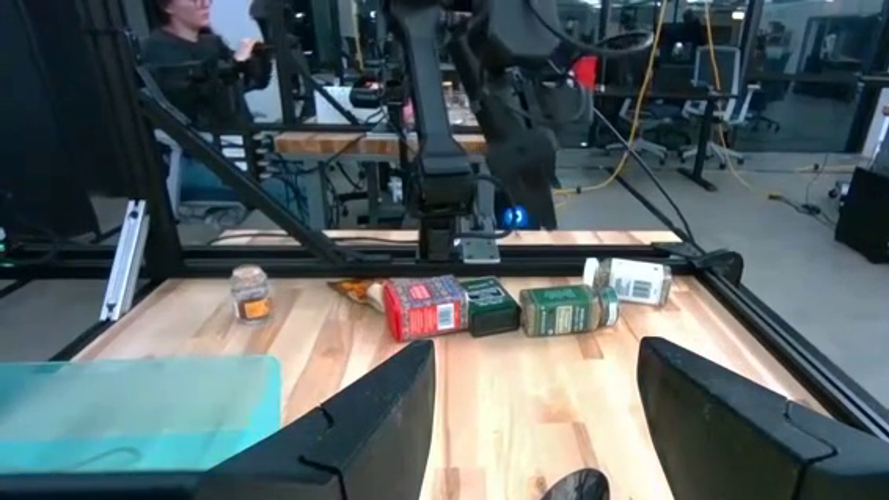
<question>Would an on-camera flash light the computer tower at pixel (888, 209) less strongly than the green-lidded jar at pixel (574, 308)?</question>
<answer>yes</answer>
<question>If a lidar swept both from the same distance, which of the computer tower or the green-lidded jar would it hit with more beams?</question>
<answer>the computer tower</answer>
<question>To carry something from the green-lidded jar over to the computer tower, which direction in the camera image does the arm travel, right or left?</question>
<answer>right</answer>
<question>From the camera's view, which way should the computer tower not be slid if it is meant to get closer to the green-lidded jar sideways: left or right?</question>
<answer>right</answer>
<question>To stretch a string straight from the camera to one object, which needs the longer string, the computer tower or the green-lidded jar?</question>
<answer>the computer tower</answer>
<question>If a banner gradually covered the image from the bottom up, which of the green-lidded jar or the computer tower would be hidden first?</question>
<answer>the green-lidded jar</answer>
